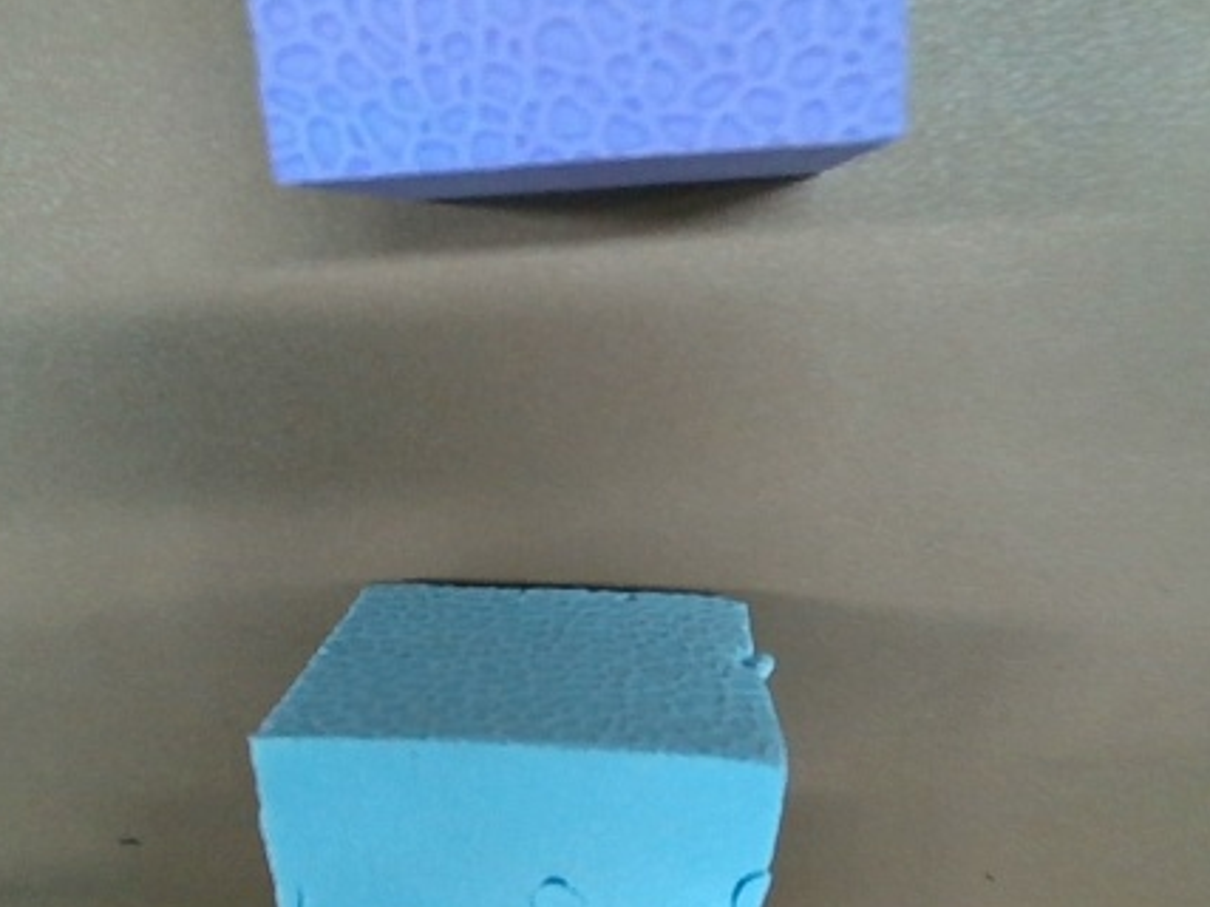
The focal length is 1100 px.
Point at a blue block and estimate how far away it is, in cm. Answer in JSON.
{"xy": [457, 46], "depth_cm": 9.6}
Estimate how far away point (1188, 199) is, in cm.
15.1
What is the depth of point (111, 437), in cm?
17.0
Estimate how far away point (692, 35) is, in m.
0.095
